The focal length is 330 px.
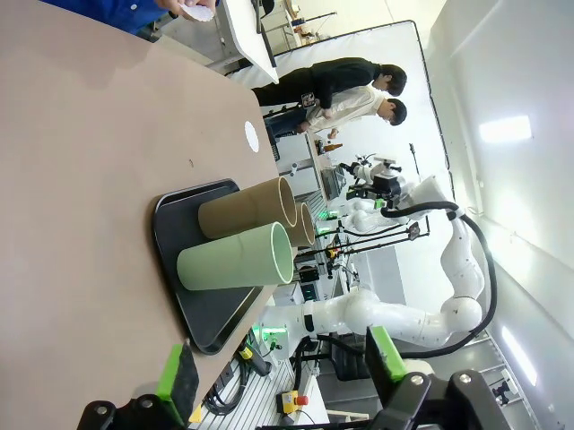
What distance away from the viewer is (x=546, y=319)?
2554 millimetres

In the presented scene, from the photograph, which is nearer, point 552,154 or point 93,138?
point 93,138

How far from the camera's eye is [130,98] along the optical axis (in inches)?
16.77

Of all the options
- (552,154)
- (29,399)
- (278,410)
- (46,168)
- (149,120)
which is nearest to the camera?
(29,399)

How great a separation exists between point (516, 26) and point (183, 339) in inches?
136.41

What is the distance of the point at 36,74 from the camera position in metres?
0.253

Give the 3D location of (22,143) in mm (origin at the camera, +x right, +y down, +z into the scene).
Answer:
(-249, -76, 236)

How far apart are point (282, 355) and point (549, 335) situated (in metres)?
3.336

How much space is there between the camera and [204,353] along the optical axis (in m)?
0.449

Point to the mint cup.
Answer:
[238,266]

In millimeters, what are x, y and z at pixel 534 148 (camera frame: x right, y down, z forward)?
(2446, -716, 2413)

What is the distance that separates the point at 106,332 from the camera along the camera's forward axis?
30.1cm

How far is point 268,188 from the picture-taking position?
0.501m

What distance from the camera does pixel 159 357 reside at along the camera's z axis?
37.3cm

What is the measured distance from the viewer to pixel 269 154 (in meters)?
1.169

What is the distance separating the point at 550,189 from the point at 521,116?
0.785 m

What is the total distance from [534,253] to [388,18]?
3.469 metres

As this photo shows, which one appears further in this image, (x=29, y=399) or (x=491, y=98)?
(x=491, y=98)
